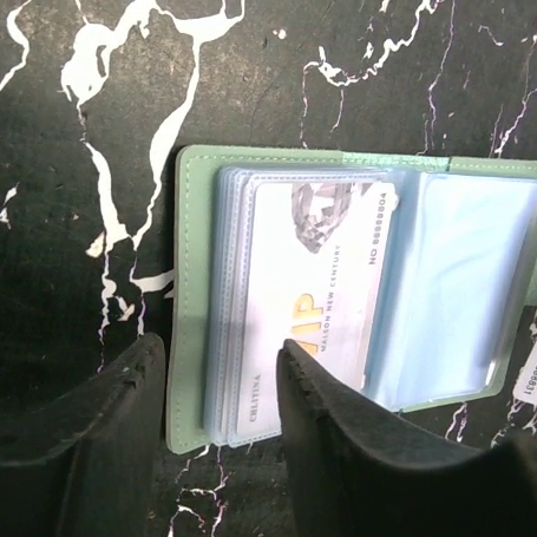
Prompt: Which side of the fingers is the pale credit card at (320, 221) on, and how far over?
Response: 32 millimeters to the right.

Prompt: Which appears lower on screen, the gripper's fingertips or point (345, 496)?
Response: In the camera image, point (345, 496) appears lower than the gripper's fingertips.

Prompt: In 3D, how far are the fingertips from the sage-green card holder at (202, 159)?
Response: Something like 55 millimeters.

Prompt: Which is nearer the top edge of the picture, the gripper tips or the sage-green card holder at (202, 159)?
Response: The sage-green card holder at (202, 159) is closer to the top edge than the gripper tips.

